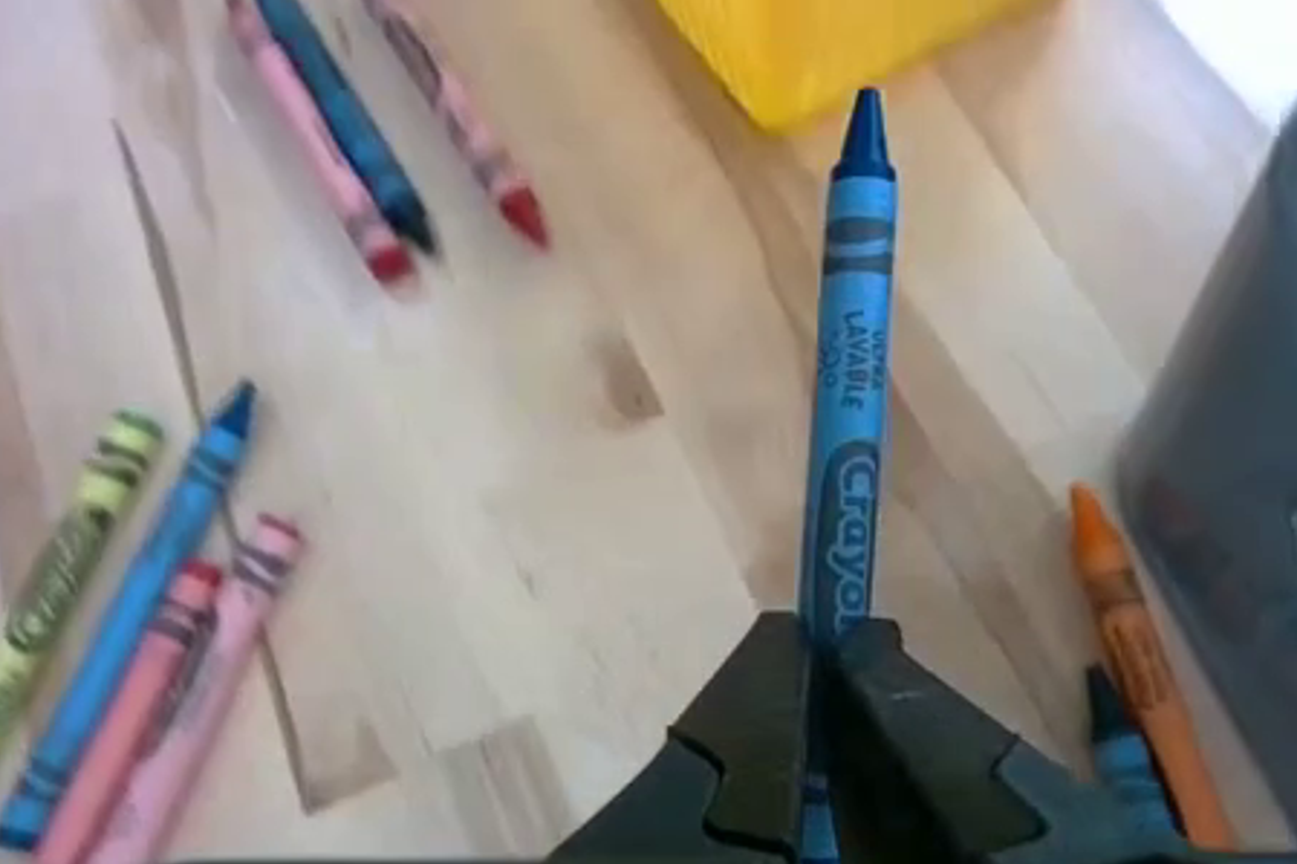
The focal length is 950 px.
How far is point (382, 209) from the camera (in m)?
0.199
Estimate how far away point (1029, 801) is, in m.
0.066
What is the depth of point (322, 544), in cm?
18.0
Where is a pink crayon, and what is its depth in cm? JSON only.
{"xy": [128, 723], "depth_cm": 16.3}
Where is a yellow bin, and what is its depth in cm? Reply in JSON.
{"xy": [795, 50], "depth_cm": 18.1}
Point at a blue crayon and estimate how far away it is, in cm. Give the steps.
Location: (212, 463)
Endpoints: (8, 847), (253, 388)
Size in the image = sqrt((253 - 8)^2 + (847 - 388)^2) = 520 px
Real size: about 9.1 cm
Distance from the camera = focal length * real size / size in the image = 950 * 9.1 / 520 = 16.6 cm
